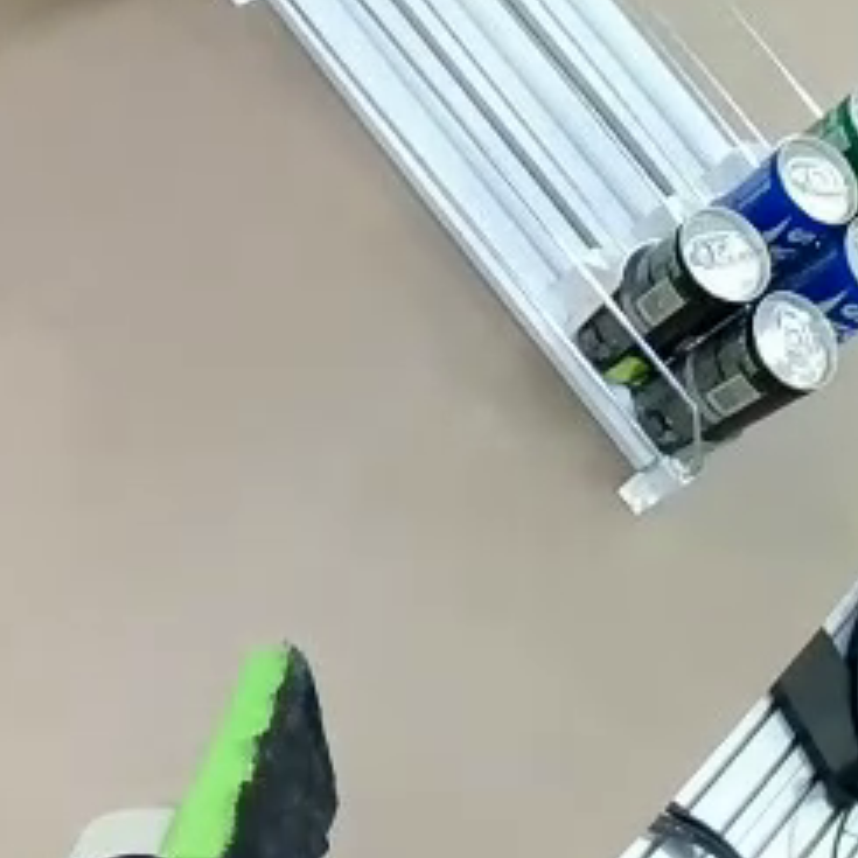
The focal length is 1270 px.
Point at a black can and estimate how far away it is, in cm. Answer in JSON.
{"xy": [765, 358], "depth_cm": 60.0}
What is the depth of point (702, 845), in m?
0.753
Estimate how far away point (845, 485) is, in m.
0.760
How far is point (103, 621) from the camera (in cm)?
52.6
